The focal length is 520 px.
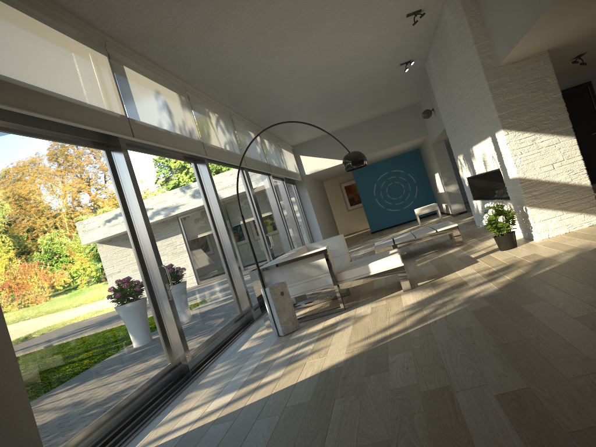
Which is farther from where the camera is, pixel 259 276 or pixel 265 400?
pixel 259 276

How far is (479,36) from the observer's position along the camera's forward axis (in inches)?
223

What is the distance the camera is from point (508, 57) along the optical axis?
5310mm

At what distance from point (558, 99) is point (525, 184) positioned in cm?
97

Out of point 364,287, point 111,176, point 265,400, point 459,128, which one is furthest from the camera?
point 459,128

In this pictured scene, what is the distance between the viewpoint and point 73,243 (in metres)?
3.58

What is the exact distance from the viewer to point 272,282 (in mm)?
5348

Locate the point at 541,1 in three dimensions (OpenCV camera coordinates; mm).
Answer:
(1895, -1676, 4016)

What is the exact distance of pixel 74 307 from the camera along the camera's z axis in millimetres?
3383

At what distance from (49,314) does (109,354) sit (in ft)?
2.01

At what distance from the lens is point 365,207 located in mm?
16992

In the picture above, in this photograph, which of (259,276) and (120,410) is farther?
(259,276)

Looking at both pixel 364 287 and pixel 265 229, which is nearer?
pixel 364 287

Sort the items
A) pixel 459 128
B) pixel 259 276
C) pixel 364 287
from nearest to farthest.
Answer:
pixel 259 276, pixel 364 287, pixel 459 128

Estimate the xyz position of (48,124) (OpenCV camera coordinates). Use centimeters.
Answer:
(-177, -65, 366)

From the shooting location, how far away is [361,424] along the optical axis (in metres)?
2.32

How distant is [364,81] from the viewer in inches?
362

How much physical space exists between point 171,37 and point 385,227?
12771mm

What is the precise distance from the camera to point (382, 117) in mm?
13445

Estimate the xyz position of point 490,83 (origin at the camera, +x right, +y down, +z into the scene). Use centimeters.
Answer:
(212, -147, 568)

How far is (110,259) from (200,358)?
130 centimetres

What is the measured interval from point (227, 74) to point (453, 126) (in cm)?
397

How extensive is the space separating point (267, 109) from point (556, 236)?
203 inches
